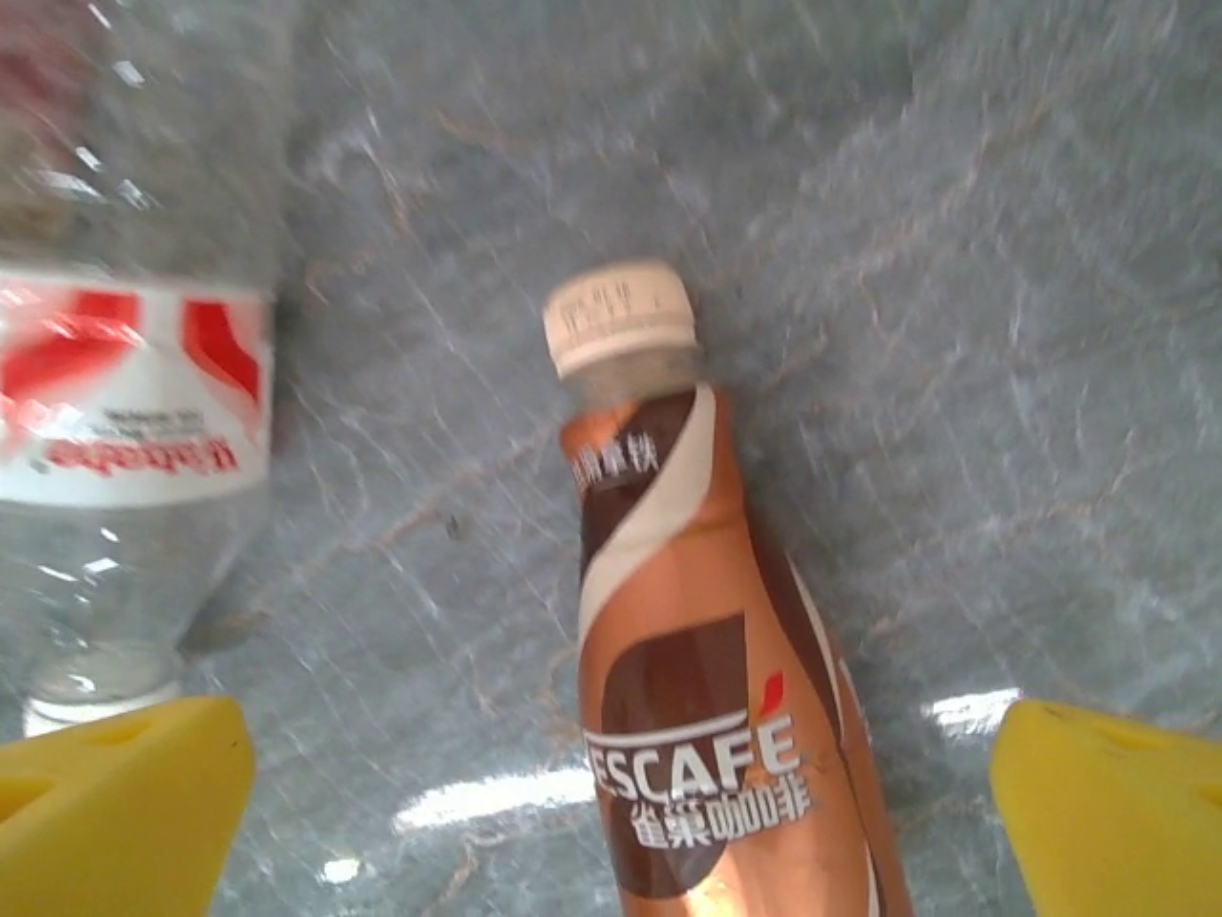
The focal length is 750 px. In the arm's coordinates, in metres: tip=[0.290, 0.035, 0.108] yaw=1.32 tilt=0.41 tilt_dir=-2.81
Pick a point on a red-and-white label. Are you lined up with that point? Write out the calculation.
Red-and-white label: pixel (119, 381)
Going straight down, the gripper lands at: (680, 614)
Error right in the image ≈ -0.114 m
Error up in the image ≈ 0.044 m
Image right, in the arm's axes = (cos(yaw), sin(yaw)) = (cos(1.32), sin(1.32)) = (0.248, 0.969)
Image up, in the arm's axes = (-sin(yaw), cos(yaw)) = (-0.969, 0.248)
Move = error right × image right + error up × image up = -0.114 × (0.248, 0.969) + 0.044 × (-0.969, 0.248) = (-0.071, -0.100) m
New position = tip + move = (0.290, 0.035) + (-0.071, -0.100) = (0.219, -0.065) m
Length of the move = √((-0.071)² + (-0.100)²) = 0.123 m
Lined up (within 0.02 m)? 0.123 ≥ 0.02, so no
